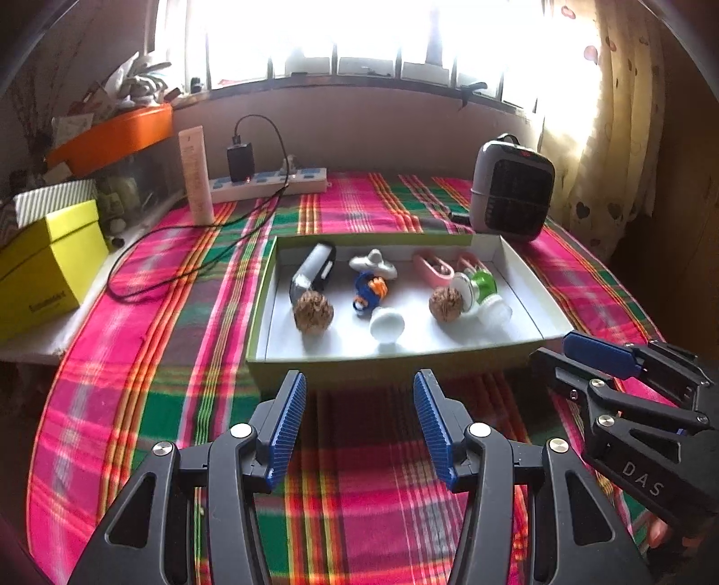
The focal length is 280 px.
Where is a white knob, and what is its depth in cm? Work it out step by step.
Pixel: (387, 322)
Opposite edges: (372, 315), (400, 336)
Size in the image = sqrt((400 - 372)**2 + (336 - 315)**2) = 35 px
Real size ~ 2.6 cm
Distance from the camera = focal length * real size / size in the image = 280 * 2.6 / 35 = 20.8 cm
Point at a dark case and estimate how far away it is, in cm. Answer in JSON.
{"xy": [315, 272], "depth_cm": 22.2}
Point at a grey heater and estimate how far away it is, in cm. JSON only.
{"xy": [510, 189], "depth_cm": 28.9}
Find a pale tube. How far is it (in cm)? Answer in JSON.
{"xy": [197, 176], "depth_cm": 29.8}
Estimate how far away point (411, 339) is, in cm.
20.8
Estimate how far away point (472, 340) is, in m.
0.208
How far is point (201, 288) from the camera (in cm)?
24.6
